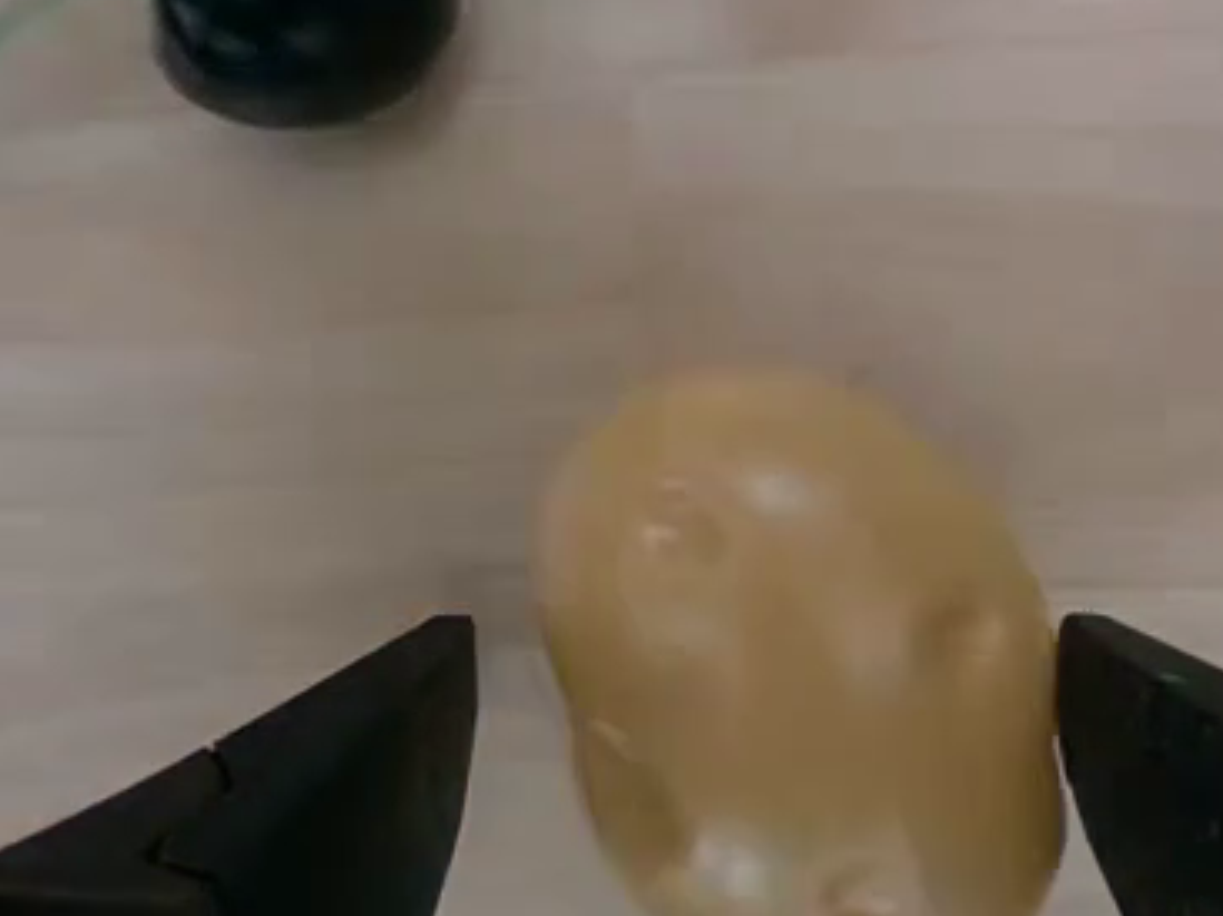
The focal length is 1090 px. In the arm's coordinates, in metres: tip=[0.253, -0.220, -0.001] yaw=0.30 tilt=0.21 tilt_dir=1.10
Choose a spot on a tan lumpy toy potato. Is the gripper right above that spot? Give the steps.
Tan lumpy toy potato: pixel (800, 693)
Going straight down, the gripper lands at: (741, 655)
Offset right in the picture ≈ -0.002 m
Offset up in the picture ≈ 0.008 m (measured parallel to the ground, though from here the point appears below the landing spot)
Picture right, in the arm's axes = (cos(yaw), sin(yaw)) = (cos(0.30), sin(0.30)) = (0.955, 0.296)
Picture up, in the arm's axes = (-sin(yaw), cos(yaw)) = (-0.296, 0.955)
Move = offset right × picture right + offset up × picture up = -0.002 × (0.955, 0.296) + 0.008 × (-0.296, 0.955) = (-0.004, 0.007) m
Target = tip + move = (0.253, -0.220) + (-0.004, 0.007) = (0.249, -0.213) m
Length of the move = √((-0.004)² + 0.007²) = 0.008 m
Lined up (within 0.02 m)? 0.008 < 0.02, so yes
